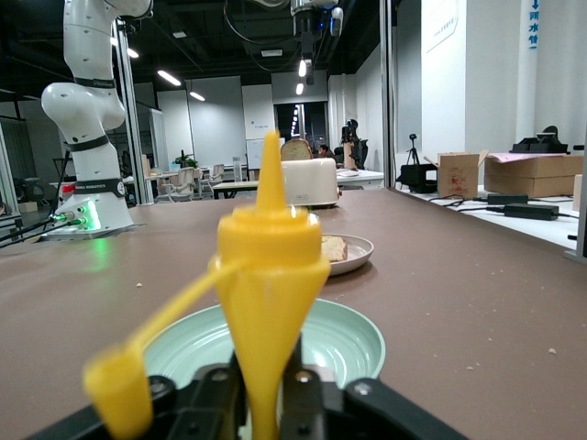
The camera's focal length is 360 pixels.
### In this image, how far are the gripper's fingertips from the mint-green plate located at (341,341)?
Approximately 17 cm.

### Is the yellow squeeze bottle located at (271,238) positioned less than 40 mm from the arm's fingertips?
Nope.

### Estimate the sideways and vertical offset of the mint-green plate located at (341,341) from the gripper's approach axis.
5 cm right; 7 cm down.

